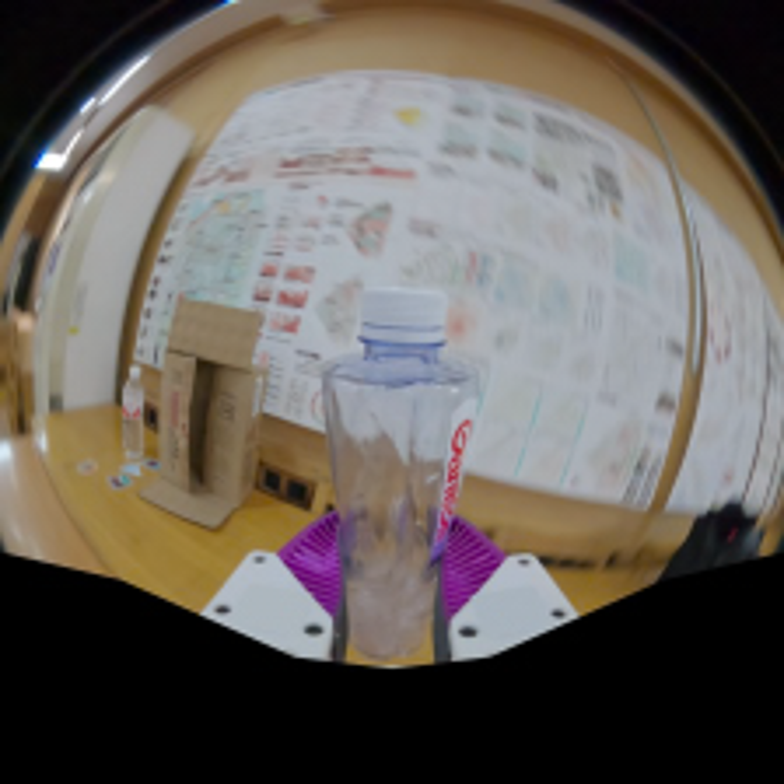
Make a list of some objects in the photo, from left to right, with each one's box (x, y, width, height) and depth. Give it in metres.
white paper poster: [136, 74, 550, 434]; 0.568 m
brown cardboard box: [140, 301, 126, 227]; 0.552 m

